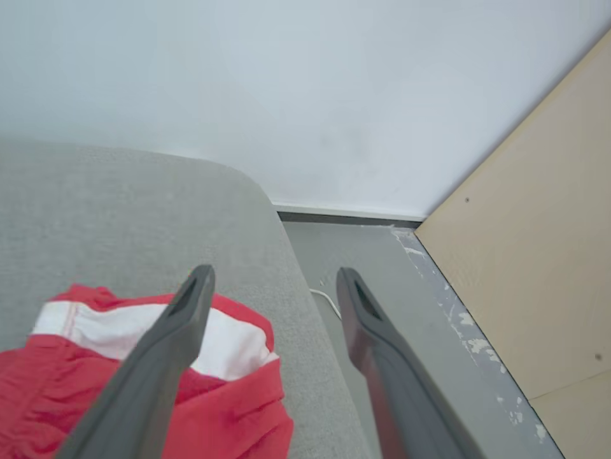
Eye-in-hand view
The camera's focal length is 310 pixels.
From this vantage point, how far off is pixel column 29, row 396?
0.124 m

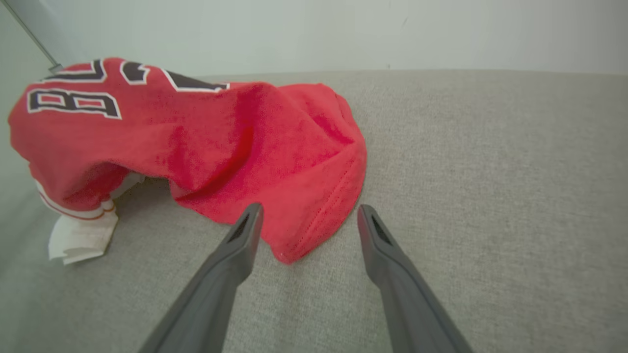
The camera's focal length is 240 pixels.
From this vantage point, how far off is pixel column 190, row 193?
0.186 m

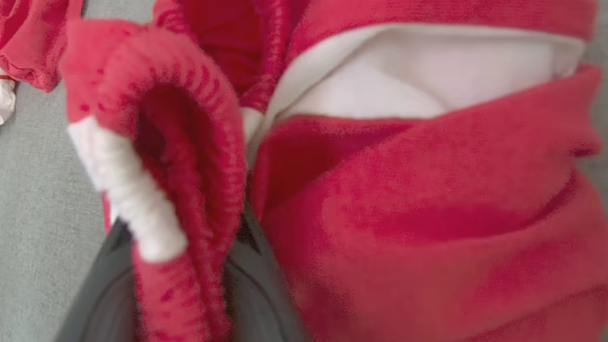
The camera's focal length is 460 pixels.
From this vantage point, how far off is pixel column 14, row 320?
0.249 m

